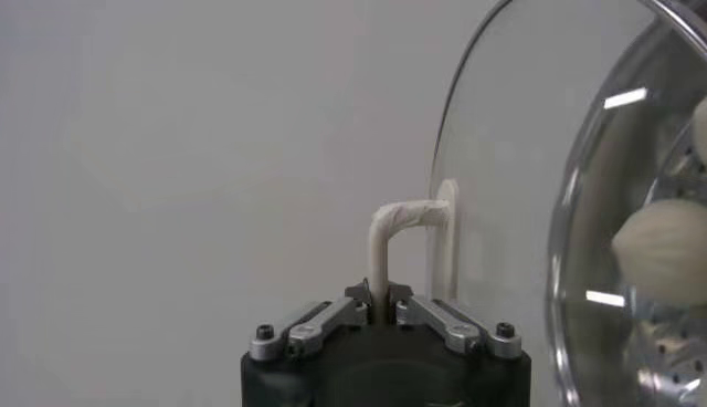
What's the z-distance of the surface at (x=108, y=61) from the camera (cm)? Just the number.
53.2
So how far away from us is the surface at (x=225, y=387) in this picture (cm)? Just the number.
49.5
Is distance camera to the surface at (x=45, y=105) smaller than 80 cm?
yes
distance camera the surface at (x=356, y=58)
Report lengths in cm. Just the number.
53.0
Could you work out the distance between the surface at (x=356, y=58) and the surface at (x=307, y=82) (cm)? Just the number.
7.9
